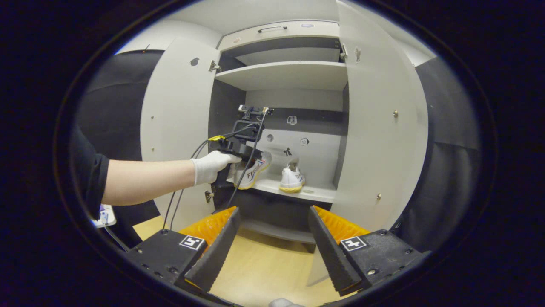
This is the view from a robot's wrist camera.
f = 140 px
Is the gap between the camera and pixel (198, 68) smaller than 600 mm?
yes

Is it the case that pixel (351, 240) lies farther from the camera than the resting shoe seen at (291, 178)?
no

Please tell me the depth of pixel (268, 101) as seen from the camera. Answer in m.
0.626 m

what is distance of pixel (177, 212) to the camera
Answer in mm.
335 mm

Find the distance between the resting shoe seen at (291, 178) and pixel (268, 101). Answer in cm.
46.0 cm

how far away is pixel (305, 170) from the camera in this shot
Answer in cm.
63.2 cm

